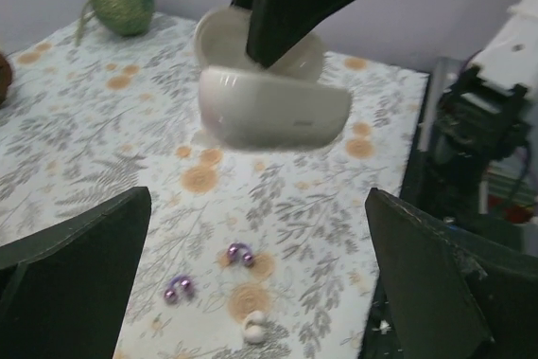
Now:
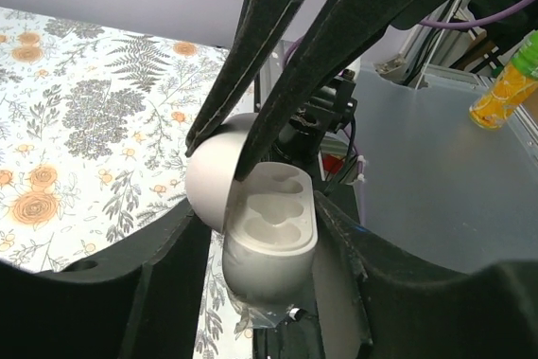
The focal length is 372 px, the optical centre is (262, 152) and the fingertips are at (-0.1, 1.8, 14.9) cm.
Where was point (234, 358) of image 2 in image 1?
out of view
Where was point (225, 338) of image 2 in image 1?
[330, 339]
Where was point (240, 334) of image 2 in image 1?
[347, 342]
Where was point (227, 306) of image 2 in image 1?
[340, 310]
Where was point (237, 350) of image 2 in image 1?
[340, 355]
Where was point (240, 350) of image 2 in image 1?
[344, 356]
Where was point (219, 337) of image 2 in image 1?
[325, 336]
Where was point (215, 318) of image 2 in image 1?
[324, 317]
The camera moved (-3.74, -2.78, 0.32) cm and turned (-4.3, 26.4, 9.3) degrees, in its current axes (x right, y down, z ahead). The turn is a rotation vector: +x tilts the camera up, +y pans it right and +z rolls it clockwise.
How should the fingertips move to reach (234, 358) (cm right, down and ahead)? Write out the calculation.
In image 1: out of view, so can't triangulate
Estimated depth ≈ 33.3 cm
Right of the camera ≈ -2.5 cm
Down from the camera ≈ 18.6 cm
Offset = (right, down, depth) - fingertips = (-2.5, 18.6, 33.3) - (-0.1, 1.8, 14.9) = (-2.4, 16.8, 18.4) cm
If I closed now, would that point be between the fingertips? no
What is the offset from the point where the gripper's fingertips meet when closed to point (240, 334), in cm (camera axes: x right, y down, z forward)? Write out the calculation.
In image 1: (347, 342)
Lens distortion: small
Without the rotation = (347, 342) rotated by (4.3, -26.4, -9.3) degrees = (200, 304)
Disparity in x = 200 - 240 = -40 px
Pixels from centre = 200 - 262 = -62 px
Depth = (focal length × move right - pixels from centre × move ahead) / disparity = (372 × (-3.74) - (-62) × 0.32) / (-40) = (-1391.28 - (-19.84)) / (-40) = -1371.44 / (-40) = 34.3 cm
Right of the camera ≈ -2.0 cm
Down from the camera ≈ 16.9 cm
Offset = (right, down, depth) - fingertips = (-2.0, 16.9, 34.3) - (-0.1, 1.8, 14.9) = (-1.9, 15.1, 19.4) cm
If I closed now, would that point be between the fingertips? no
